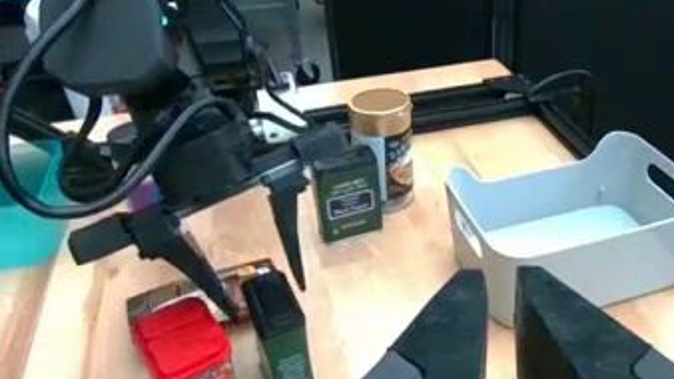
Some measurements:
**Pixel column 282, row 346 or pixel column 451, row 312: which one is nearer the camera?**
pixel column 451, row 312

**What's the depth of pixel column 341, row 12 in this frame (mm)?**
~1523mm

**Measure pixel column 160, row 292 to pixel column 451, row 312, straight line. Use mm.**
~516mm

